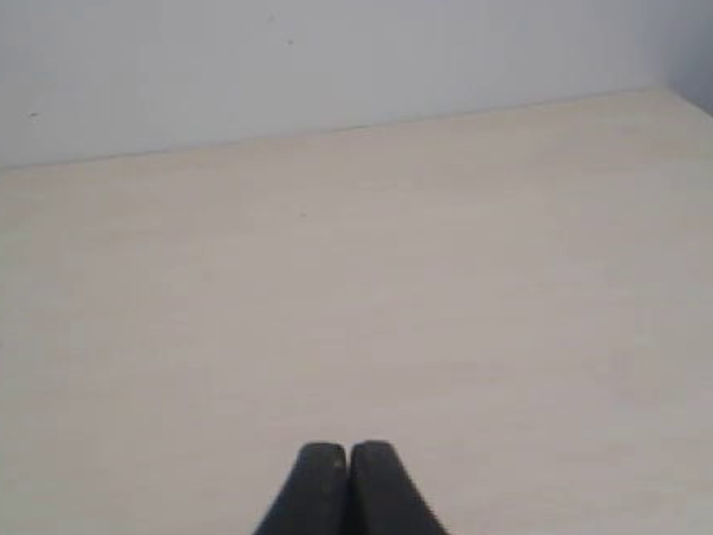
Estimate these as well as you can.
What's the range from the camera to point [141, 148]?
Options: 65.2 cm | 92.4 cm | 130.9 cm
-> 65.2 cm
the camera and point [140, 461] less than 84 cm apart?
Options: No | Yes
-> Yes
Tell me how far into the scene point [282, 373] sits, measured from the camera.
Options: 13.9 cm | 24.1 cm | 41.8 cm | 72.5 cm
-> 41.8 cm
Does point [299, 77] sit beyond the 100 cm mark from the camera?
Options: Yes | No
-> No
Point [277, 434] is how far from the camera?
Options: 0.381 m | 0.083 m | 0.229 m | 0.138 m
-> 0.381 m
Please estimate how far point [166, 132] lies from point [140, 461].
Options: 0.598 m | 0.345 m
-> 0.345 m
